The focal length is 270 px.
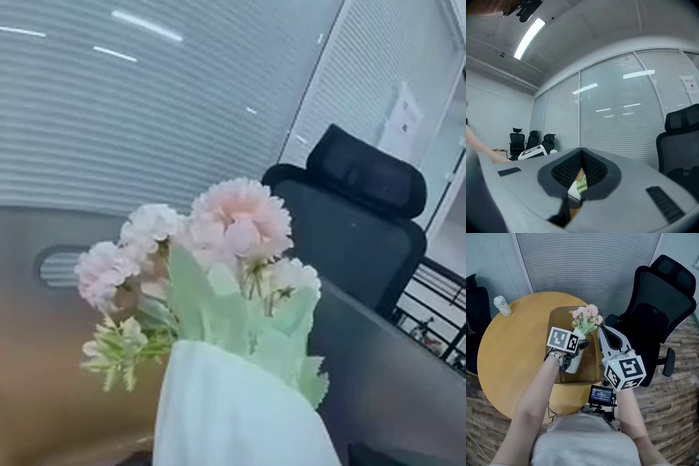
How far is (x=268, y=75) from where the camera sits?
0.796m

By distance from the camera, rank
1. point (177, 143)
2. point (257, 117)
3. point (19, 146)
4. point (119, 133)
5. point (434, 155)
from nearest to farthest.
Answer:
point (19, 146)
point (119, 133)
point (177, 143)
point (257, 117)
point (434, 155)

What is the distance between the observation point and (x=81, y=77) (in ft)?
1.792

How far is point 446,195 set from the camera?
2.060 meters

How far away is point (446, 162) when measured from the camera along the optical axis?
1.887 metres

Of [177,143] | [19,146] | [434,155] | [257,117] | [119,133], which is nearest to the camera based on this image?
[19,146]

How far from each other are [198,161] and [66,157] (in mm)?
341

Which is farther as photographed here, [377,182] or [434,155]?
[434,155]

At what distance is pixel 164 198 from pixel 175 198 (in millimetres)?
33

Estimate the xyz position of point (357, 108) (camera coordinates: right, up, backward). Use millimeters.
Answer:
(478, 513, -1041)

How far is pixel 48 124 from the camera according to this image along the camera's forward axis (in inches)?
21.27

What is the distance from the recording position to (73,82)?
21.29 inches

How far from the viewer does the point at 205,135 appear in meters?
0.767

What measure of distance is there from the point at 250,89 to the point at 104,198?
49.6 cm

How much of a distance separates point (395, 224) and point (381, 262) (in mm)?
116

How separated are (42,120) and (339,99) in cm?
92.6

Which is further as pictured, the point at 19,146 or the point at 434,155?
the point at 434,155

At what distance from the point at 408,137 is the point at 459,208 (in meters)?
5.386

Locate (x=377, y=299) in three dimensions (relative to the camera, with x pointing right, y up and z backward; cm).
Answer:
(42.7, -17.9, -72.9)

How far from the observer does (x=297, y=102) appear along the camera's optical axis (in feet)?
2.923

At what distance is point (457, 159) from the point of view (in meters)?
1.992

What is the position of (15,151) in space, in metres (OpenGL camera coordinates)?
(-0.454, 0.196, -0.516)

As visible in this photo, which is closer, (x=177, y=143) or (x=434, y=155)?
(x=177, y=143)
